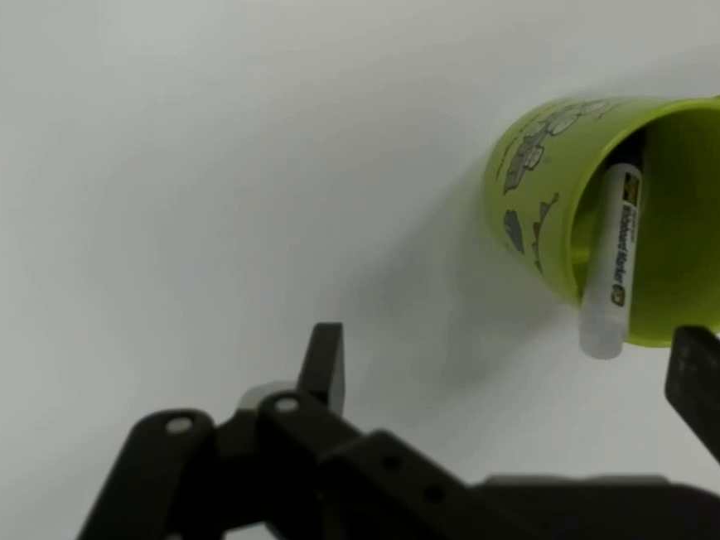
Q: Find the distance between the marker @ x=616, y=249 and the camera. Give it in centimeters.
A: 20.8
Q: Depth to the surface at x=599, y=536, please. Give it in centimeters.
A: 8.4
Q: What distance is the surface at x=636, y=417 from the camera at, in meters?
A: 0.341
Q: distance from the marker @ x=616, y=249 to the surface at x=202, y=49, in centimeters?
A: 18.8
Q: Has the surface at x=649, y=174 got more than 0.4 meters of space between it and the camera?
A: no
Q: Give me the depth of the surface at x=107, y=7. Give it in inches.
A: 10.1
